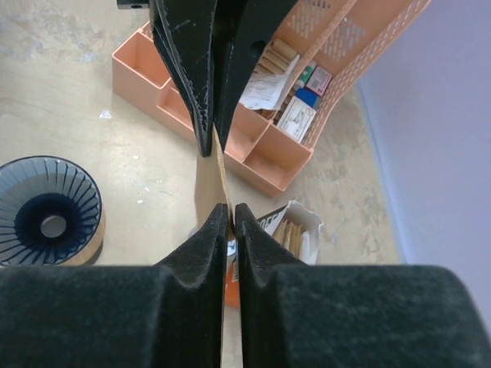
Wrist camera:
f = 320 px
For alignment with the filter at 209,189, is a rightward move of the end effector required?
no

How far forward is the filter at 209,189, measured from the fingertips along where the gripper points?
I'd say 2.0 centimeters.

